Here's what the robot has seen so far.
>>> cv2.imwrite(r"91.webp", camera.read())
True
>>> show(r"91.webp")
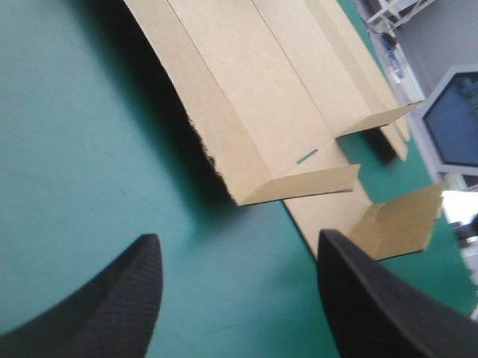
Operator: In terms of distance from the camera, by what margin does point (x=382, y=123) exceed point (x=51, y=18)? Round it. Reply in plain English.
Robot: Point (x=382, y=123) sits 7 inches further back.
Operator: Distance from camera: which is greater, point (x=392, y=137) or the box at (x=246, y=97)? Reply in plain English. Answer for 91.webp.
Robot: That's point (x=392, y=137).
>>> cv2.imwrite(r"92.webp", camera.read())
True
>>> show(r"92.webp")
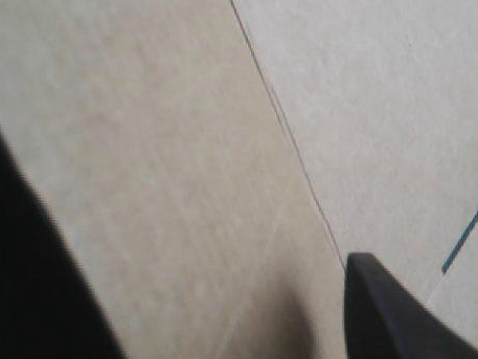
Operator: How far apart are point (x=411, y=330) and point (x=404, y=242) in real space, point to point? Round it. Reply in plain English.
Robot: About 4 inches.
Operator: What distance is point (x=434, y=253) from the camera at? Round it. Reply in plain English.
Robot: Point (x=434, y=253) sits about 8 inches away.
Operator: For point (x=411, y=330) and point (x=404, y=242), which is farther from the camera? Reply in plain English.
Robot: Looks like point (x=404, y=242).
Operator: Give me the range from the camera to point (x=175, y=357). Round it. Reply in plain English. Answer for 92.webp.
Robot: Point (x=175, y=357) sits about 4 inches away.
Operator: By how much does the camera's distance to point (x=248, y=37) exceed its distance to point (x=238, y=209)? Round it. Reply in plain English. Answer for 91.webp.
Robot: Estimated 4 inches.
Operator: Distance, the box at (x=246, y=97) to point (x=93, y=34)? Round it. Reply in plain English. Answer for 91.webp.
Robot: About 6 inches.
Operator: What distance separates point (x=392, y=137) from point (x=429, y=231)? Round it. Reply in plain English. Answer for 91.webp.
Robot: Looks like 9 inches.
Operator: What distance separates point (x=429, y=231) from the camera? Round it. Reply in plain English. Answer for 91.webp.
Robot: Its depth is about 13 inches.
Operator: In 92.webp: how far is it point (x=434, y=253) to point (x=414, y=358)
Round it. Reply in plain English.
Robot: Approximately 5 inches.
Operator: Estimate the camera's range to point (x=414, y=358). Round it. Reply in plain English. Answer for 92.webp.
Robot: Roughly 3 inches from the viewpoint.
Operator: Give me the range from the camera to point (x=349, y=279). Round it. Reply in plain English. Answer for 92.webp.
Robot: Approximately 4 inches.
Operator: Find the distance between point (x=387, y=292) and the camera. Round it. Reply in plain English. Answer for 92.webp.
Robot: That's 4 inches.
